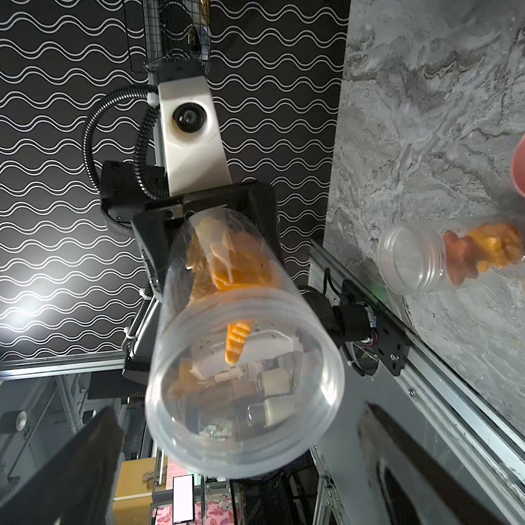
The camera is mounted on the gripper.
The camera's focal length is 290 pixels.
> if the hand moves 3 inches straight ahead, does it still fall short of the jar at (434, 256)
Yes
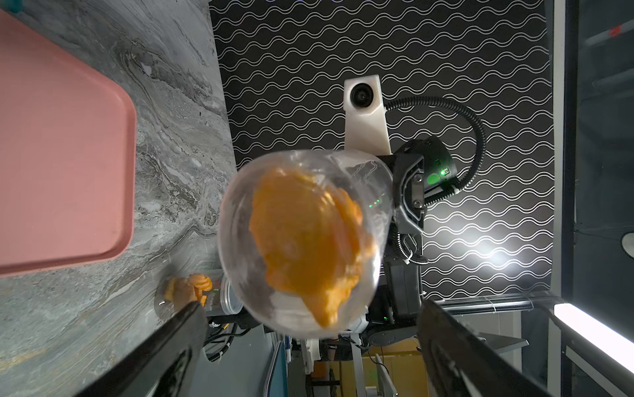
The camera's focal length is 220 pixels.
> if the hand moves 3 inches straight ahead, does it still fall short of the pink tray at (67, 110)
Yes
